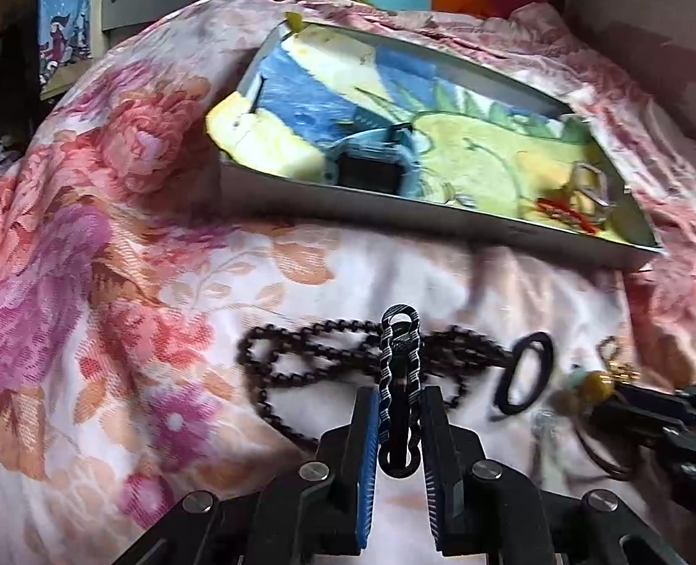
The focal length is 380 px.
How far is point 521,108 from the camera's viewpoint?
0.377 meters

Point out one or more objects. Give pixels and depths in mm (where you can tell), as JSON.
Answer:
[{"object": "black wavy hair clip", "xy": [400, 359], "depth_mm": 120}, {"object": "dark bead necklace", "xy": [305, 350]}]

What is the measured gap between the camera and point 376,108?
0.303 m

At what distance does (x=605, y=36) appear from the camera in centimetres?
112.4

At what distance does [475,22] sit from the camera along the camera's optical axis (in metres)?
1.153

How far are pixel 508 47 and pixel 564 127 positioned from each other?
99.8cm

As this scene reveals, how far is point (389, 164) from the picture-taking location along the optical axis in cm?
19.9

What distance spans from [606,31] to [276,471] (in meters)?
1.915

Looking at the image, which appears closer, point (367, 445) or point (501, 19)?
point (367, 445)

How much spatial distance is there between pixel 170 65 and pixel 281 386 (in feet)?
1.117

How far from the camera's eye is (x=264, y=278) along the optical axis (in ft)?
0.578

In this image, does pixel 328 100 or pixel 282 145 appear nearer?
pixel 282 145

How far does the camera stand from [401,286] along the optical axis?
19.4 centimetres

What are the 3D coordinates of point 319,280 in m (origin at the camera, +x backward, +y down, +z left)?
(-0.185, -0.001, 0.014)

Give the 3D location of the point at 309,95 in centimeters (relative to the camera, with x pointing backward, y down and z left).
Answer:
(-28.8, -15.5, 3.5)

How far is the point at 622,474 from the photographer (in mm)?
127

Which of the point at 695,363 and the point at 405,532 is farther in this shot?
the point at 695,363
